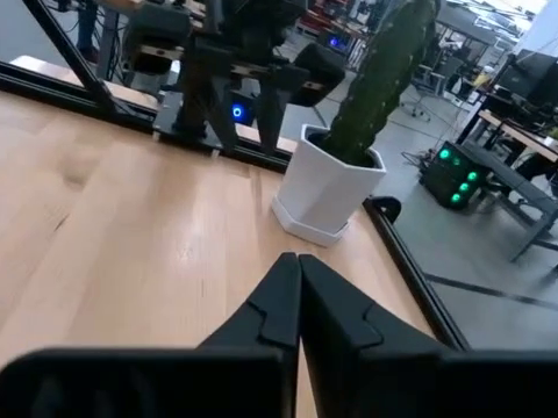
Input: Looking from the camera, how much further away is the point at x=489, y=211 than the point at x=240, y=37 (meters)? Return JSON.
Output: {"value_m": 3.69}
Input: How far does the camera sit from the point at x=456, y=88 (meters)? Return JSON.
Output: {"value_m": 5.03}
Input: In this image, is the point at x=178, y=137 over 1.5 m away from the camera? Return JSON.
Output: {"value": false}
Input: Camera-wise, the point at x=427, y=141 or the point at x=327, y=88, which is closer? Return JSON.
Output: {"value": "point at x=327, y=88"}
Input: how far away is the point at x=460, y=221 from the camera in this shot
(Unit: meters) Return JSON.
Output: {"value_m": 3.57}
